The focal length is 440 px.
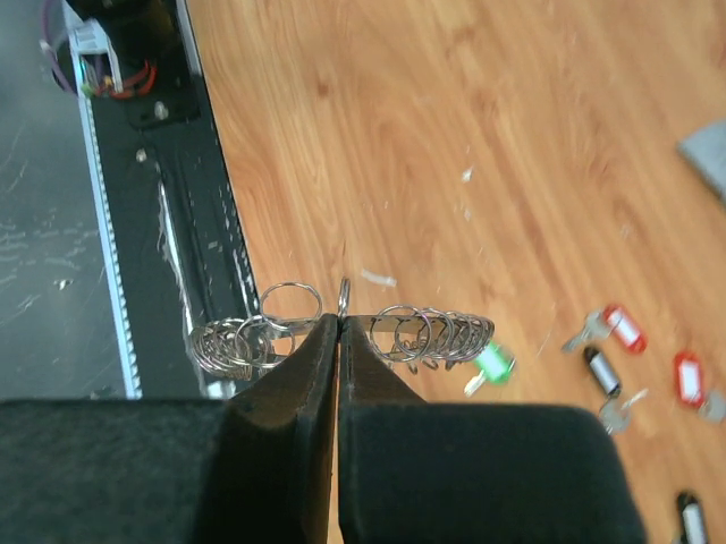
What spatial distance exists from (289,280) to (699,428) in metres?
0.382

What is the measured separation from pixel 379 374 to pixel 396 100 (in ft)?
1.357

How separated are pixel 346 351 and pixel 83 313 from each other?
383 mm

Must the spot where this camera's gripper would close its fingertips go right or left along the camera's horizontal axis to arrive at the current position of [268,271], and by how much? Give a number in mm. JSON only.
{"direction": "left", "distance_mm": 79}

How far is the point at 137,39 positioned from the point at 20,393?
1.127ft

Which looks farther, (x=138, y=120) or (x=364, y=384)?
(x=138, y=120)

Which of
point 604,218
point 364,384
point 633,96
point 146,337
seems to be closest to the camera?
point 364,384

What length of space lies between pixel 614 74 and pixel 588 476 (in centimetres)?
54.9

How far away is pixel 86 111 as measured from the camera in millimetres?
450

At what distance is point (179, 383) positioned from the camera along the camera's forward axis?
38.6 centimetres

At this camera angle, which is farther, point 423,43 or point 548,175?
point 423,43

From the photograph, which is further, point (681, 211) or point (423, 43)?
point (423, 43)

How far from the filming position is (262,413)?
0.233ft

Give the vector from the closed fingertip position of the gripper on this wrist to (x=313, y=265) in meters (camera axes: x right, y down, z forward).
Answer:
(-0.036, -0.023, 0.264)

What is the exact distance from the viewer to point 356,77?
46.2 centimetres

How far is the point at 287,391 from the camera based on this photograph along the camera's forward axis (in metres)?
0.084

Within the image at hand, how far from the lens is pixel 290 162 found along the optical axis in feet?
1.439

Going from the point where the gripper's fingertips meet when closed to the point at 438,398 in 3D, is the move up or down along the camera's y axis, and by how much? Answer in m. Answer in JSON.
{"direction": "down", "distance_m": 0.093}

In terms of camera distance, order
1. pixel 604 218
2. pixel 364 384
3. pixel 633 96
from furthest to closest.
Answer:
pixel 633 96 > pixel 604 218 > pixel 364 384

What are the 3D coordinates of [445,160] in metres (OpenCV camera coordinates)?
(0.085, -0.108, 0.439)

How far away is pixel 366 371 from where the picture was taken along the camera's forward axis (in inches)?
3.76

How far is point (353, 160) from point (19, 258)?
33.0 centimetres

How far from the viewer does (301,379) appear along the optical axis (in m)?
0.091

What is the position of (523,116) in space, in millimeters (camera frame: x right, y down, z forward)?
(168, -157, 451)

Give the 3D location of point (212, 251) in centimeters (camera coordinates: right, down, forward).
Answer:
(-13.9, -1.7, 41.6)

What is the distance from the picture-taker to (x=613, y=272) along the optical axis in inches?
16.21

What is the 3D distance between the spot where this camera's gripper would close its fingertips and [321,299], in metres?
0.257
